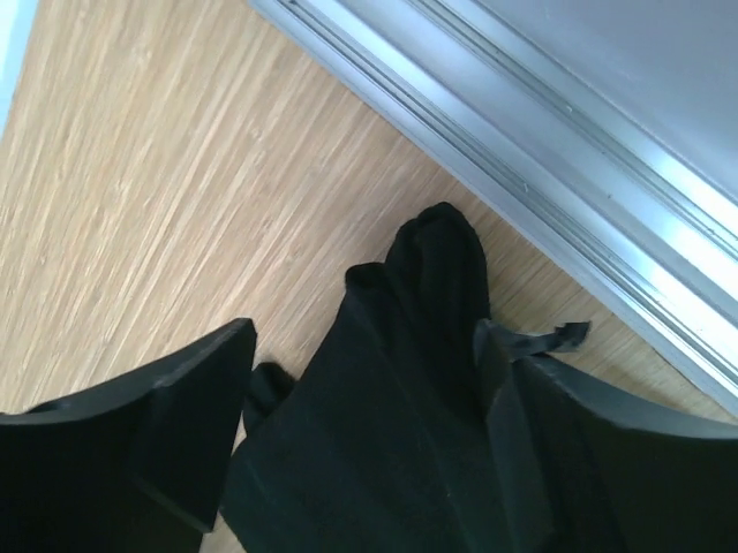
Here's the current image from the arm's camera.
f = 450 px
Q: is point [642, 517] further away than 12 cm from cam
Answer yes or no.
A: No.
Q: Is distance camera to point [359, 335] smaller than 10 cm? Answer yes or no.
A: No.
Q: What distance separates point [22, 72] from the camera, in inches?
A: 11.2 in.
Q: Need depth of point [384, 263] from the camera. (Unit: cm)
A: 21.1 cm.
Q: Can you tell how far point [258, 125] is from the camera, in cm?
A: 23.0 cm.
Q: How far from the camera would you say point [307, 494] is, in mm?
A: 229 mm.
